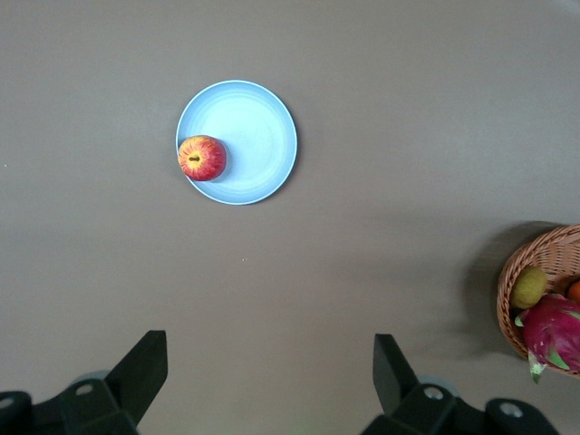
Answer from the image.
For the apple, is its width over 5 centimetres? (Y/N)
Y

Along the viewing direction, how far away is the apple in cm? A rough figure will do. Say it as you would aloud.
fifty-four centimetres

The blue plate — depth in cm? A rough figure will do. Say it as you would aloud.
fifty-eight centimetres

